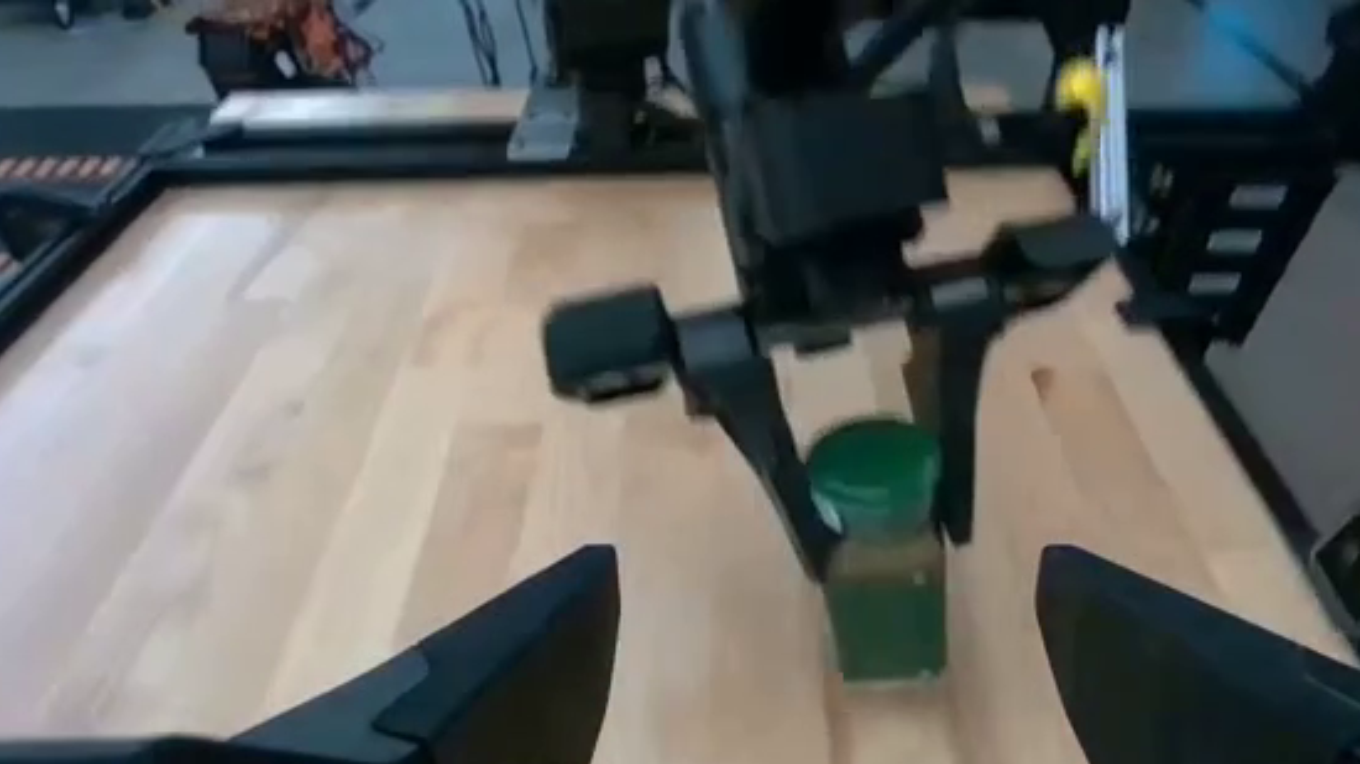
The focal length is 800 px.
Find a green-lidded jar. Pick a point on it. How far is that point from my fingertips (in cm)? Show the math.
Where the fingertips would meet: pixel (825, 593), depth: about 11.0 cm
Green-lidded jar: pixel (874, 461), depth: about 25.9 cm
Ahead = object depth - fingertip depth = 25.9 - 11.0 = 14.9 cm
Right of the fingertips: about 3.0 cm
Down from the fingertips: about -1.7 cm
Distance = sqrt(ahead^2 + right^2 + down^2) = sqrt(14.9^2 + 3.0^2 + (-1.7)^2) = 15.3 cm
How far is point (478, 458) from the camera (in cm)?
43.0
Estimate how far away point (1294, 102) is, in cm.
68.9
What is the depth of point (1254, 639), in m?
0.075
